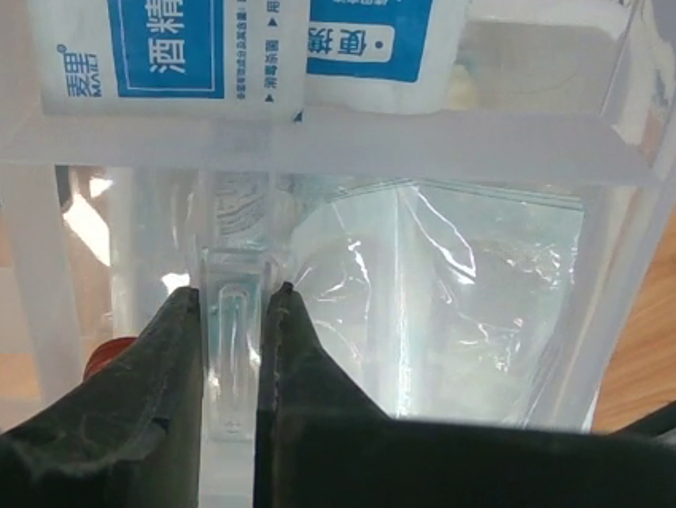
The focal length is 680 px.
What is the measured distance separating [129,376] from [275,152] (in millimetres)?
59

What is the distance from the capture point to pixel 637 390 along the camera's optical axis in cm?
40.1

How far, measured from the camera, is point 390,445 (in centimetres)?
3.4

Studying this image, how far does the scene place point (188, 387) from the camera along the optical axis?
11.0 cm

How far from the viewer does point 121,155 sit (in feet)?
0.432

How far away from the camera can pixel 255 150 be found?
13.5 centimetres

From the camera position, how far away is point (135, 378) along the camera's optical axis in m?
0.092

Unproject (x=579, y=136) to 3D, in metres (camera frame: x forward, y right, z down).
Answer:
(0.149, 0.050, -0.025)

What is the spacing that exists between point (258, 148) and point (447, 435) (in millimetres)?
106

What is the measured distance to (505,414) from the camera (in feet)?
0.659

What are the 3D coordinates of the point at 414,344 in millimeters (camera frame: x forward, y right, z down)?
(195, 21, 25)

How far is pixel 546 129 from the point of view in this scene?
0.147 m

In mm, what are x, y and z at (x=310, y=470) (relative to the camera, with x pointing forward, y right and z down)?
(34, -1, 10)

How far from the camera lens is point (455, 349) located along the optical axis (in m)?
0.195
